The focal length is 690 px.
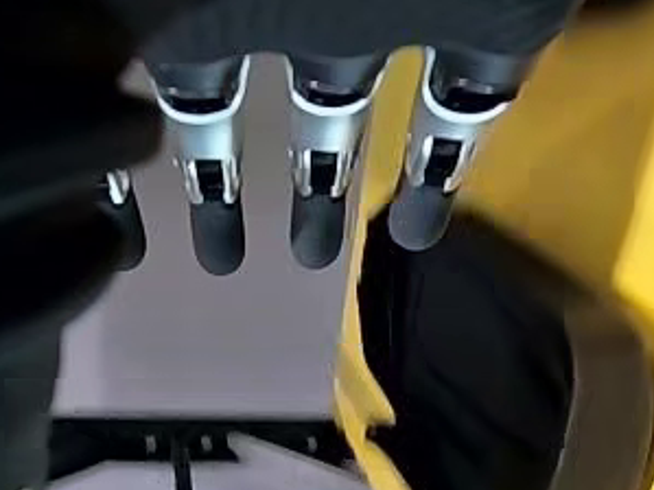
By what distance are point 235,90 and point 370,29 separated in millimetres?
63

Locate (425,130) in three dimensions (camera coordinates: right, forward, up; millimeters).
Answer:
(20, 158, 24)

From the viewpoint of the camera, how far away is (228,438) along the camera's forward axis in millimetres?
751

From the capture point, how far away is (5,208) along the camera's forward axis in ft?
0.192

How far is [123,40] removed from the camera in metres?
0.066

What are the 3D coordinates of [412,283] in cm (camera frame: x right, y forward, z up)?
(5.9, 49.7, -2.8)

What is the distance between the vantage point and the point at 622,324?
0.325 meters

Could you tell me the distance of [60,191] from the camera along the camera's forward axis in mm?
63

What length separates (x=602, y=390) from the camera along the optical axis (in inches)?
12.06

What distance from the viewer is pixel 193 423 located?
74.9 centimetres

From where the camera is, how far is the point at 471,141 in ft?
0.535

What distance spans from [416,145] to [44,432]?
0.379 ft

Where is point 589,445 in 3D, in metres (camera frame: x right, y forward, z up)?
(0.114, 0.304, -0.088)

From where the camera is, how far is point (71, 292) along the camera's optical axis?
0.215ft
